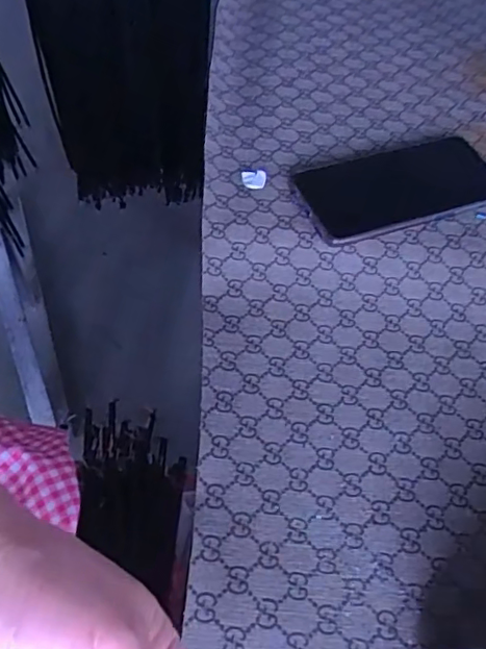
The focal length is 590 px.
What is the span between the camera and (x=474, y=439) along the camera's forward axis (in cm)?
35.6

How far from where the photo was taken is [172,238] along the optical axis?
1.083 meters

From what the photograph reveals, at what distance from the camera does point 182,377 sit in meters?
1.086

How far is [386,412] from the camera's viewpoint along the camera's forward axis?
361 millimetres

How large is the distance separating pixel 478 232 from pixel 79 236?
3.044 ft

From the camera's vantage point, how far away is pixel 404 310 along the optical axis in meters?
0.395

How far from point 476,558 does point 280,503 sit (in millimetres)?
110

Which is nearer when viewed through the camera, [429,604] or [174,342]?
[429,604]

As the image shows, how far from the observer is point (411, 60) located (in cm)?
52.2

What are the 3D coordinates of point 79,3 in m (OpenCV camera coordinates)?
(-0.207, -0.407, 0.736)

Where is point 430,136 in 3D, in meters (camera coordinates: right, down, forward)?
(0.154, -0.154, 0.476)

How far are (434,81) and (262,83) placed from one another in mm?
153

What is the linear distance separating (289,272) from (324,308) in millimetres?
35

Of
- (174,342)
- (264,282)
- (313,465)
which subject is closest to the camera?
(313,465)

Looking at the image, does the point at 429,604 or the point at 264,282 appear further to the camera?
the point at 264,282

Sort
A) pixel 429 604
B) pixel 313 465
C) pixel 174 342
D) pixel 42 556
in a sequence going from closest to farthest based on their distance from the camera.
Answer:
pixel 42 556, pixel 429 604, pixel 313 465, pixel 174 342

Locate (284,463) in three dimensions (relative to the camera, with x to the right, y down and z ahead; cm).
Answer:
(2.4, 8.1, 34.5)

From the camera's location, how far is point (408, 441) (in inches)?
13.89

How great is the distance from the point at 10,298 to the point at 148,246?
27.7 cm

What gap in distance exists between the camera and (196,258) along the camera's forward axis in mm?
1070

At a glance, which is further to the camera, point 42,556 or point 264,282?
point 264,282

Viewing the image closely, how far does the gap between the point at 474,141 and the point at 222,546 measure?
1.211 ft

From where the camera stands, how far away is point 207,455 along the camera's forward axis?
341 millimetres
